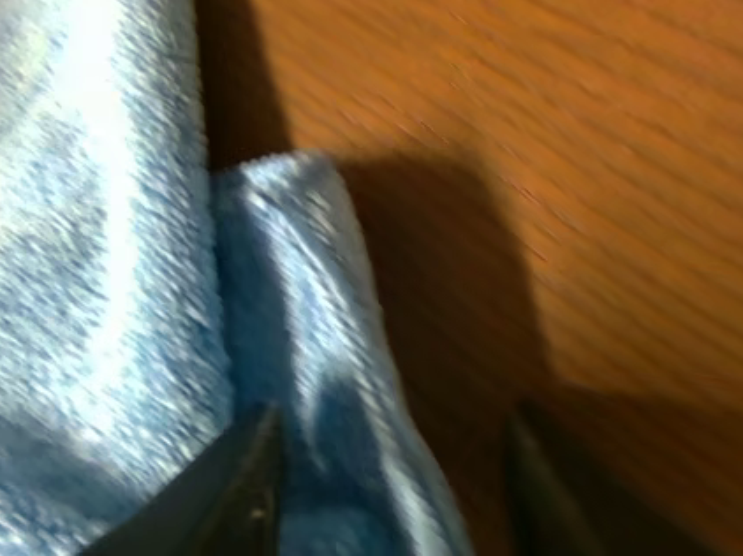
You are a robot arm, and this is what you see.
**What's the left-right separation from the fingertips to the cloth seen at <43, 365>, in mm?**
left by 76 millimeters

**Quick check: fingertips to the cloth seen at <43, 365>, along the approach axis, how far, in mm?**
approx. 29 millimeters

